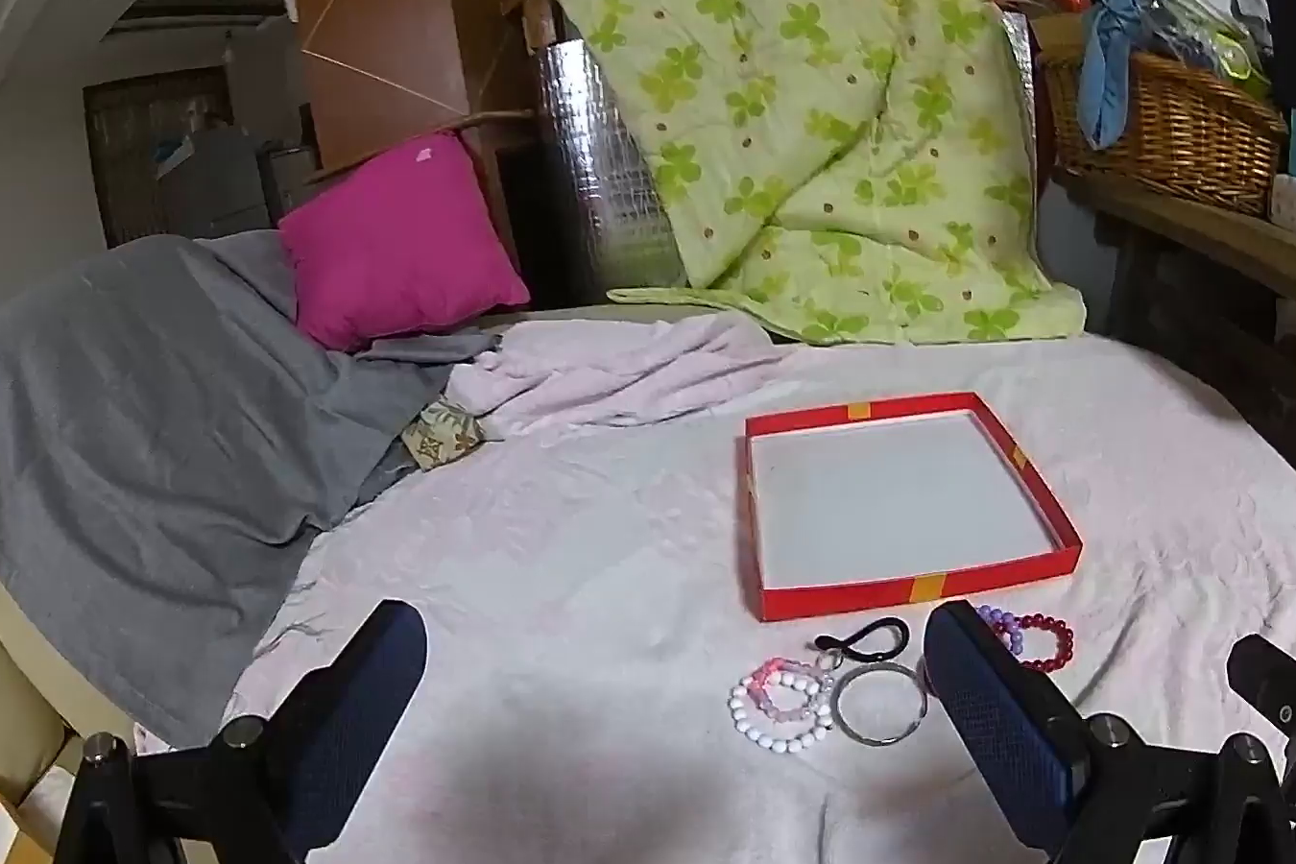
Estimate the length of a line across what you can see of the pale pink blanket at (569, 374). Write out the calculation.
Actual size ≈ 49.3 cm
Edges: (448, 386), (785, 354)
Apparent size = √((785 − 448)² + (386 − 354)²) = 339 px
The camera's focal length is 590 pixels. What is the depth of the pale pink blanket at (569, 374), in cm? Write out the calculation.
Distance from the camera = focal length × actual size / apparent size = 590 × 49.3 / 339 = 85.8 cm
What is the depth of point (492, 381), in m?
0.817
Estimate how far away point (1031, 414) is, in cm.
60.2
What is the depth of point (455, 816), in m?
0.306
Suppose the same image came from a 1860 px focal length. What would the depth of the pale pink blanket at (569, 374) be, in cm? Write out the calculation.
Distance from the camera = focal length × actual size / apparent size = 1860 × 49.3 / 339 = 270.5 cm
